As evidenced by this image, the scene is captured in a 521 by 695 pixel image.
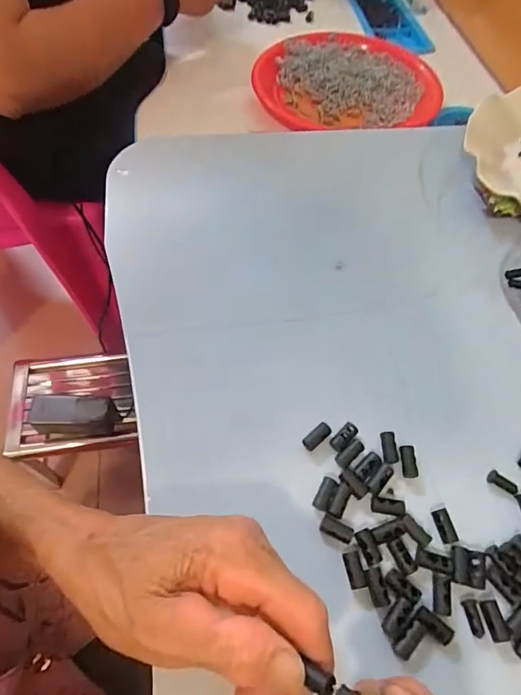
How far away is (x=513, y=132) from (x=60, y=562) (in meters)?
0.480

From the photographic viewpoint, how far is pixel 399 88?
551 mm

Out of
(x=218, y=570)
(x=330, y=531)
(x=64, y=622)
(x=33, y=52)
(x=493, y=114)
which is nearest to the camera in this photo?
(x=218, y=570)

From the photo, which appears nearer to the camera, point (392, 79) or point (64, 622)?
point (64, 622)

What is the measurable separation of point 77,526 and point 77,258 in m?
0.615

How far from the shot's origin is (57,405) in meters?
0.771

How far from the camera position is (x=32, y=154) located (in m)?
0.678

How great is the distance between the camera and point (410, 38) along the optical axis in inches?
26.32

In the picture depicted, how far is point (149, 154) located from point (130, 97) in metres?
0.240

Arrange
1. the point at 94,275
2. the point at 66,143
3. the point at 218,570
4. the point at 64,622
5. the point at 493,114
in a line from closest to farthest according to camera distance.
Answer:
the point at 218,570 → the point at 64,622 → the point at 493,114 → the point at 66,143 → the point at 94,275

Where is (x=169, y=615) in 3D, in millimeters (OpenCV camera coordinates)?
(-35, 103, 172)

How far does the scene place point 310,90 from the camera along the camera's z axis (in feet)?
1.822

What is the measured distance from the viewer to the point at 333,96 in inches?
21.41

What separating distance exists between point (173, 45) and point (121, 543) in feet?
2.063

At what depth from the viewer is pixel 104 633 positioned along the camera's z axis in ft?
0.575

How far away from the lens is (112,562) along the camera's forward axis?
187 mm

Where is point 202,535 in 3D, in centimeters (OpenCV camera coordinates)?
(-2.5, 7.9, 18.8)

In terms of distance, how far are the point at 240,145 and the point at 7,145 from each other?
48.5 cm

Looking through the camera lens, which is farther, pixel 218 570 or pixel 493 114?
pixel 493 114

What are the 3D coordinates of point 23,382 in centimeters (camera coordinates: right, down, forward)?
(-45.6, 6.6, 86.1)

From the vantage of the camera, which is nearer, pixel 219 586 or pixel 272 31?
pixel 219 586

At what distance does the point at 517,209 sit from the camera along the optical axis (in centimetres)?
36.5

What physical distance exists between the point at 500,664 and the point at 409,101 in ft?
1.876
